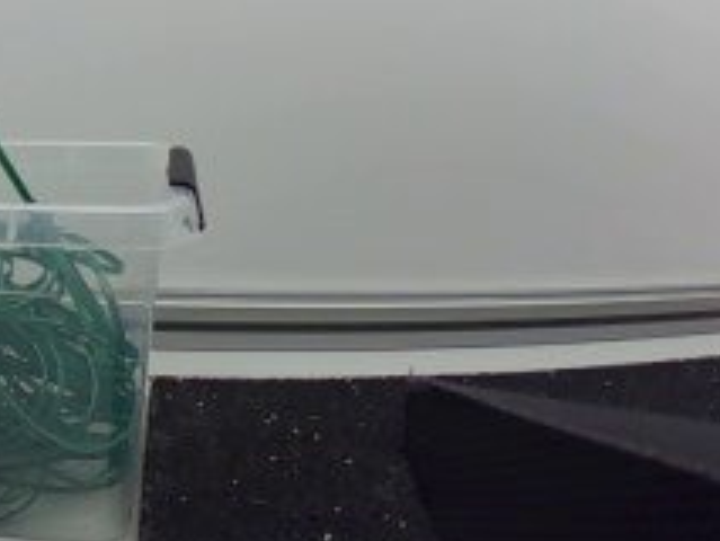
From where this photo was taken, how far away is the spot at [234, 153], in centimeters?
61.2 centimeters
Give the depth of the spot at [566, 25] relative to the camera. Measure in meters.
0.647 meters
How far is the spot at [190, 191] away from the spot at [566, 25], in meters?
0.452 meters
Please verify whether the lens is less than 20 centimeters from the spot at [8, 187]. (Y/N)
N
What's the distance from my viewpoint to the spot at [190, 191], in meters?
0.326 meters
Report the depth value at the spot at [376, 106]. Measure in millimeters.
628 millimeters
